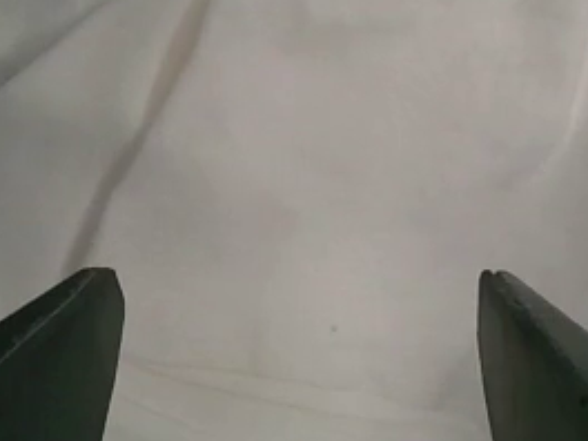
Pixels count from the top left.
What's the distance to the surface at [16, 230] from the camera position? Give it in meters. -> 0.199 m.
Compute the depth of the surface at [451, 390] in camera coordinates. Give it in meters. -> 0.304 m.
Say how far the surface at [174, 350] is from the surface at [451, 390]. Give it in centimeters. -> 11.3 cm.
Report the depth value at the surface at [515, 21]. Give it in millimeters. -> 257 mm.
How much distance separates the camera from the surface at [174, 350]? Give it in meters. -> 0.235 m.
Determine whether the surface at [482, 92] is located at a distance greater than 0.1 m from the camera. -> Yes.
